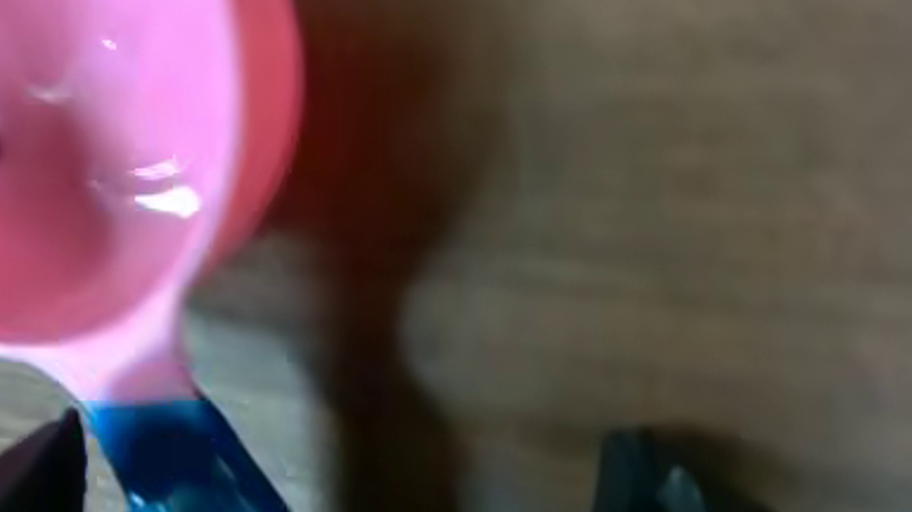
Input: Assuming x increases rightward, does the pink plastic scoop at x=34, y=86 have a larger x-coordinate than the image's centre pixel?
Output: No
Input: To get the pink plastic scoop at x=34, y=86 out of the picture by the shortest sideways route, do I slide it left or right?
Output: Left
